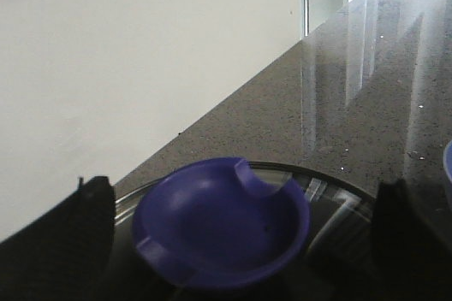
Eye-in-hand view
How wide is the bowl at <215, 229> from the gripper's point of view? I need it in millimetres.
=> 60 mm wide.
